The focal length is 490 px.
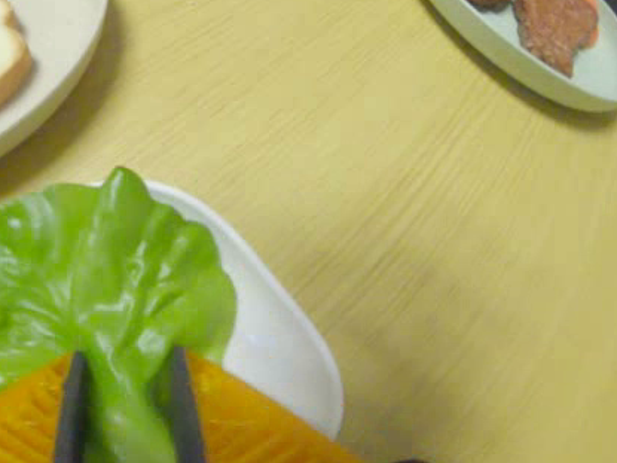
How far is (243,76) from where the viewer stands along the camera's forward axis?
23.0cm

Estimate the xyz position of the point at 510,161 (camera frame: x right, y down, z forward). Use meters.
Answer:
(0.117, -0.039, 0.257)

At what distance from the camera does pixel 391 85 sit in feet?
0.830

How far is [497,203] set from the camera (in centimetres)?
24.6

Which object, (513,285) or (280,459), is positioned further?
(513,285)

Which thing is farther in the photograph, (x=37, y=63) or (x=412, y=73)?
(x=412, y=73)

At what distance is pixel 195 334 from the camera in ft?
0.487

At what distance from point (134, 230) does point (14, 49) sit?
0.111m

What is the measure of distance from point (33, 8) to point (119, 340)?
0.629 feet

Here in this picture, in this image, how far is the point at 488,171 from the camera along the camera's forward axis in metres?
0.251

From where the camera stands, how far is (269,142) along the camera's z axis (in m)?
0.220

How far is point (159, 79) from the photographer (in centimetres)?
21.6

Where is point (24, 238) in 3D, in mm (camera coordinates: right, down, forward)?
(-89, 5, 136)

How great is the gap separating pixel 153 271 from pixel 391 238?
114 millimetres

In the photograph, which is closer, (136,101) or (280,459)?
(280,459)

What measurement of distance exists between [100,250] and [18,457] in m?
0.079

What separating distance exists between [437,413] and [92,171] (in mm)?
194

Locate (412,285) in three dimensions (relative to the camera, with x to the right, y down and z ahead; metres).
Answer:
(0.048, 0.028, 0.216)

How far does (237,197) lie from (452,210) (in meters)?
0.108

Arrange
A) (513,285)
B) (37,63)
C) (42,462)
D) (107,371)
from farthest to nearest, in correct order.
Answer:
(513,285) → (37,63) → (107,371) → (42,462)

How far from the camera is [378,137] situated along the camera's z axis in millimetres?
238

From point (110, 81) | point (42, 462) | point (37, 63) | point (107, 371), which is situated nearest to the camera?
point (42, 462)

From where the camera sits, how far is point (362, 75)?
0.250 m
